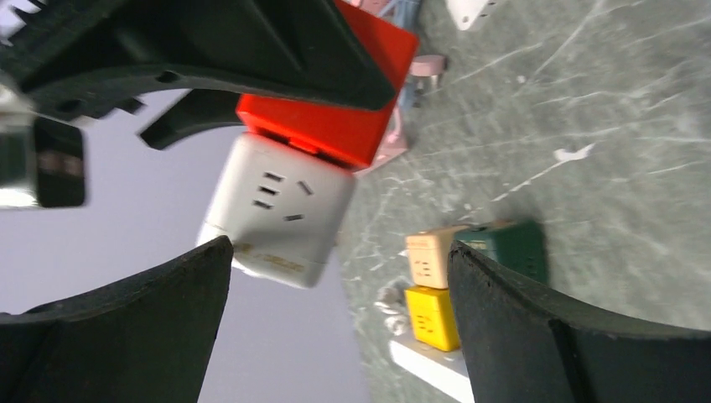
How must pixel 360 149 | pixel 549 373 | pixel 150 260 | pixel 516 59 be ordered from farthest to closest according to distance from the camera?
pixel 150 260 → pixel 516 59 → pixel 360 149 → pixel 549 373

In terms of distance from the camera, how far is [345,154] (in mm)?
150

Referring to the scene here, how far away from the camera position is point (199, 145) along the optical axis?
79.5 centimetres

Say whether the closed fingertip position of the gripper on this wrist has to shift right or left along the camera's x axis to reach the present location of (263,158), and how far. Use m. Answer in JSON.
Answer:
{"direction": "left", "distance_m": 0.032}

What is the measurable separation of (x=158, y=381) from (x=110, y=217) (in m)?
0.71

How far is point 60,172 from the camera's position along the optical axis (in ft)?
0.56

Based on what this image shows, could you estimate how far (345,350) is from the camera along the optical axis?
0.75 m

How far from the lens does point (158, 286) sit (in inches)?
3.63

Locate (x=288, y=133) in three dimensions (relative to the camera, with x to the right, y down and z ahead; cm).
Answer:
(-2.7, -2.8, 14.7)

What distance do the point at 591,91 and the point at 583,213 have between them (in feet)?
0.30

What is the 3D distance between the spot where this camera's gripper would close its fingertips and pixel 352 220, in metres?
0.56

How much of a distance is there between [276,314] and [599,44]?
0.67m

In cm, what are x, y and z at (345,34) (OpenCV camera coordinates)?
(-0.4, -6.4, 13.6)

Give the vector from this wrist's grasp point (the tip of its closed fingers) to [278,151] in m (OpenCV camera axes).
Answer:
(-0.026, -0.039, 0.004)

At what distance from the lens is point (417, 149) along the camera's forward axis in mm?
483

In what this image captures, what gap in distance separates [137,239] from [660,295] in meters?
0.76

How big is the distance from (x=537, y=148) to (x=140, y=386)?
0.32 meters

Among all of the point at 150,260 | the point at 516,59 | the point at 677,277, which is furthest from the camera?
the point at 150,260

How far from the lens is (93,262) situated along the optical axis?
2.102 ft

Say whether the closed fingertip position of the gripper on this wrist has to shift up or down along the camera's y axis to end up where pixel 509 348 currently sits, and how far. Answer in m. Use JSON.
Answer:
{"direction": "down", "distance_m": 0.018}

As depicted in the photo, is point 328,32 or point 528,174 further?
point 528,174

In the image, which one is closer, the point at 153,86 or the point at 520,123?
the point at 153,86

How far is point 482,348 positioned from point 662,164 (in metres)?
0.21

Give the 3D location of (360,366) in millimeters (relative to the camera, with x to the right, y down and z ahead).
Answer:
(11, 335, 744)

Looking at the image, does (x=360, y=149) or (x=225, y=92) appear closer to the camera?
(x=360, y=149)

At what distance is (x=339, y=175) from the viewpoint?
6.26 inches

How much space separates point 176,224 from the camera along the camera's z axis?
2.350ft
